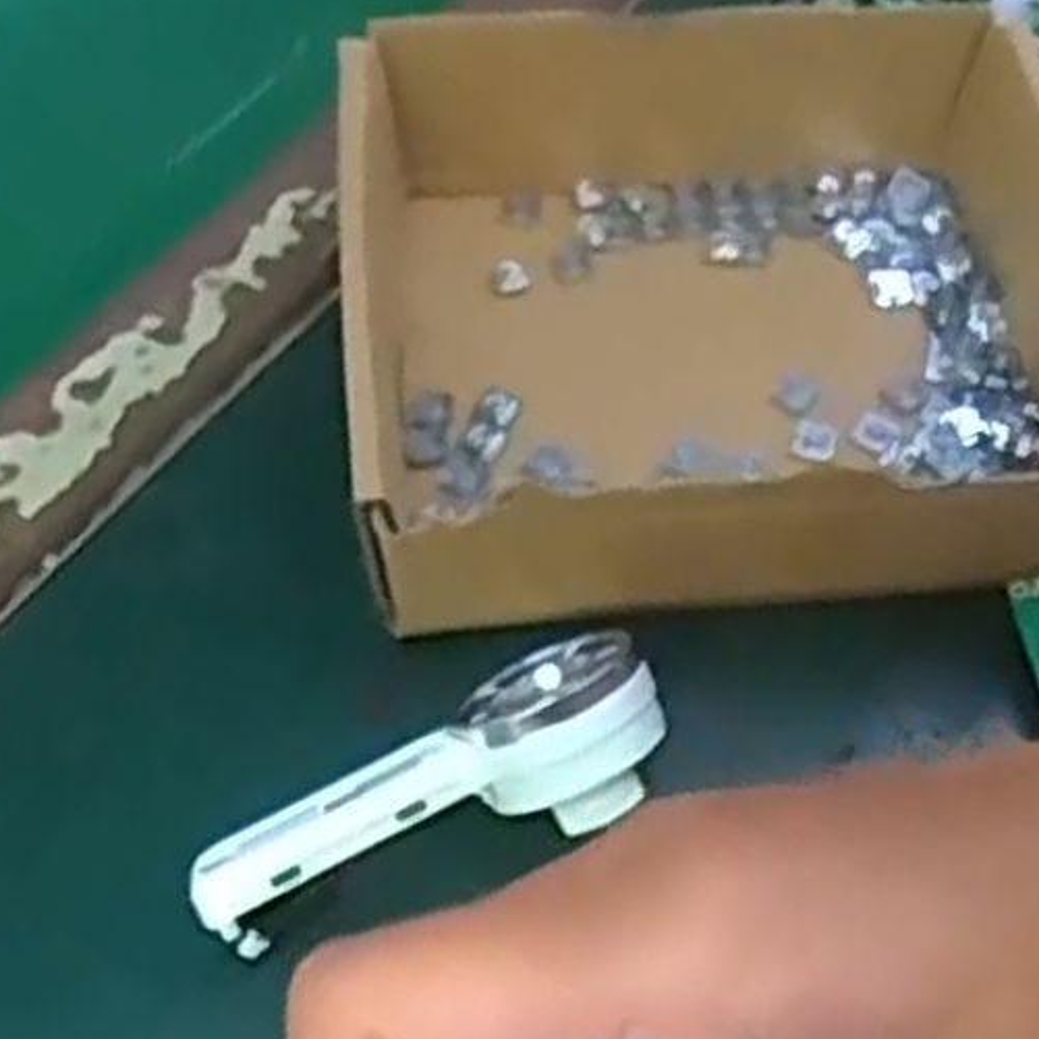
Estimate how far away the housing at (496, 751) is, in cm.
31.5
